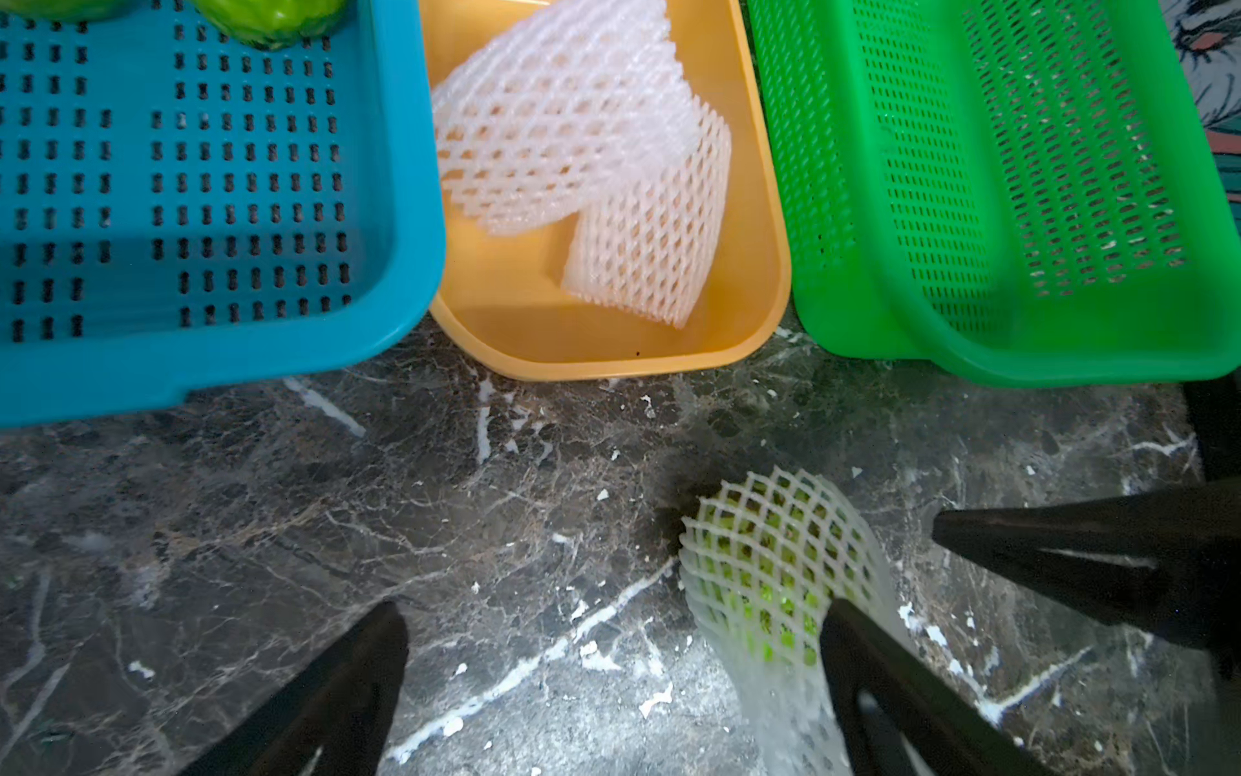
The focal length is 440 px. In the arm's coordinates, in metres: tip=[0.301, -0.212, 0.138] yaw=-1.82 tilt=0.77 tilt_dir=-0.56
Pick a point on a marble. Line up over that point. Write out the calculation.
Marble: at (209, 529)
Going straight down, the gripper lands at: (536, 555)
Offset right in the image ≈ -0.135 m
Offset up in the image ≈ 0.014 m
Image right, in the arm's axes = (cos(yaw), sin(yaw)) = (cos(-1.82), sin(-1.82)) = (-0.247, -0.969)
Image up, in the arm's axes = (-sin(yaw), cos(yaw)) = (0.969, -0.247)
Move = offset right · image right + offset up · image up = -0.135 · (-0.247, -0.969) + 0.014 · (0.969, -0.247) = (0.047, 0.127) m
New position = tip + move = (0.301, -0.212) + (0.047, 0.127) = (0.348, -0.085) m
Length of the move = √(0.047² + 0.127²) = 0.135 m
Already lined up (within 0.02 m)? 0.135 ≥ 0.02, so no
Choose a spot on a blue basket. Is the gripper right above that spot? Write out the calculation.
Blue basket: at (222, 203)
Going straight down, the gripper lands at: (536, 555)
Offset right in the image ≈ -0.151 m
Offset up in the image ≈ 0.149 m
Image right, in the arm's axes = (cos(yaw), sin(yaw)) = (cos(-1.82), sin(-1.82)) = (-0.247, -0.969)
Image up, in the arm's axes = (-sin(yaw), cos(yaw)) = (0.969, -0.247)
Move = offset right · image right + offset up · image up = -0.151 · (-0.247, -0.969) + 0.149 · (0.969, -0.247) = (0.182, 0.110) m
New position = tip + move = (0.301, -0.212) + (0.182, 0.110) = (0.483, -0.102) m
Length of the move = √(0.182² + 0.110²) = 0.213 m
Lined up (within 0.02 m)? 0.213 ≥ 0.02, so no
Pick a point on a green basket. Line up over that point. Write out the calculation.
Green basket: at (1015, 240)
Going straight down, the gripper lands at: (536, 555)
Offset right in the image ≈ 0.351 m
Offset up in the image ≈ 0.200 m
Image right, in the arm's axes = (cos(yaw), sin(yaw)) = (cos(-1.82), sin(-1.82)) = (-0.247, -0.969)
Image up, in the arm's axes = (-sin(yaw), cos(yaw)) = (0.969, -0.247)
Move = offset right · image right + offset up · image up = 0.351 · (-0.247, -0.969) + 0.200 · (0.969, -0.247) = (0.107, -0.390) m
New position = tip + move = (0.301, -0.212) + (0.107, -0.390) = (0.408, -0.602) m
Length of the move = √(0.107² + (-0.390)²) = 0.404 m
Already lined up (within 0.02 m)? 0.404 ≥ 0.02, so no
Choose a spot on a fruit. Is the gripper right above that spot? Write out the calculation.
Fruit: at (269, 25)
Going straight down, the gripper lands at: (536, 555)
Offset right in the image ≈ -0.132 m
Offset up in the image ≈ 0.220 m
Image right, in the arm's axes = (cos(yaw), sin(yaw)) = (cos(-1.82), sin(-1.82)) = (-0.247, -0.969)
Image up, in the arm's axes = (-sin(yaw), cos(yaw)) = (0.969, -0.247)
Move = offset right · image right + offset up · image up = -0.132 · (-0.247, -0.969) + 0.220 · (0.969, -0.247) = (0.246, 0.074) m
New position = tip + move = (0.301, -0.212) + (0.246, 0.074) = (0.547, -0.138) m
Length of the move = √(0.246² + 0.074²) = 0.257 m
Lined up (within 0.02 m)? 0.257 ≥ 0.02, so no
